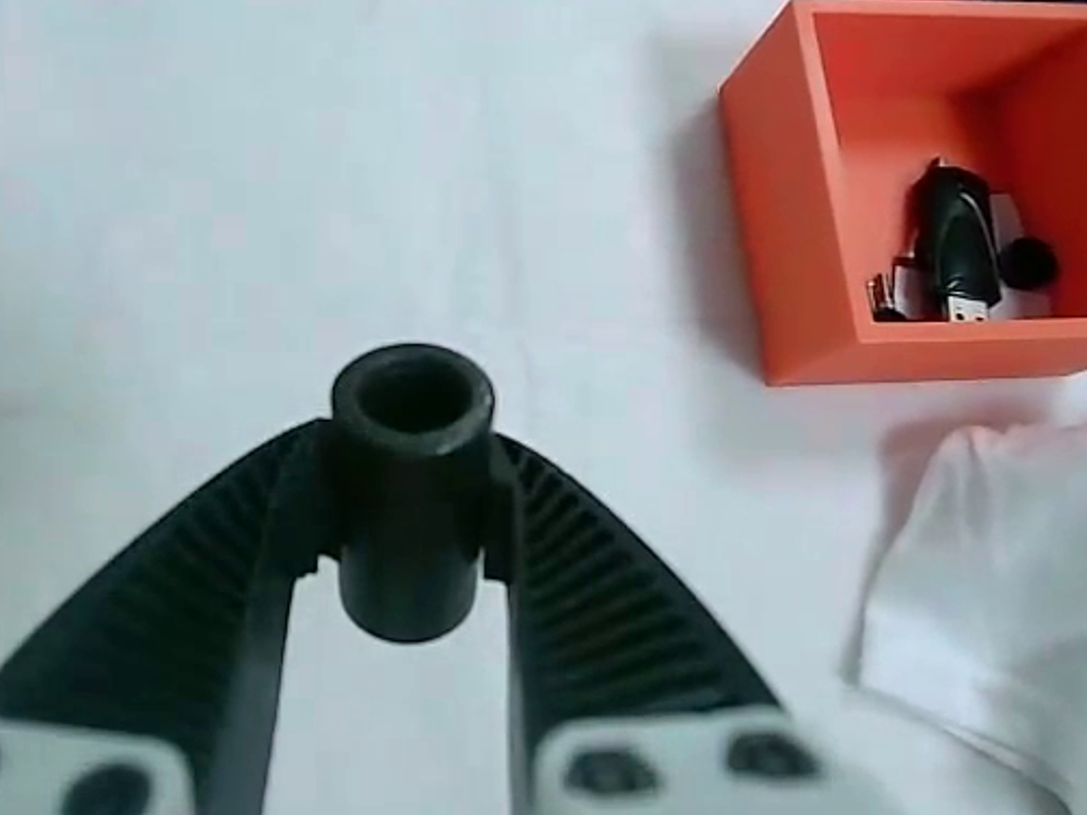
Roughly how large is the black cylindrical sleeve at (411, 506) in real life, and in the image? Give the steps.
Actual span ≈ 4.3 cm
Edge pixels: (411, 344), (411, 643)
Apparent span = 643 − 344 = 299 px
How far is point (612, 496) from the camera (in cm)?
26.9
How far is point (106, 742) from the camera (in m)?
0.076
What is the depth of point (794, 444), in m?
0.280
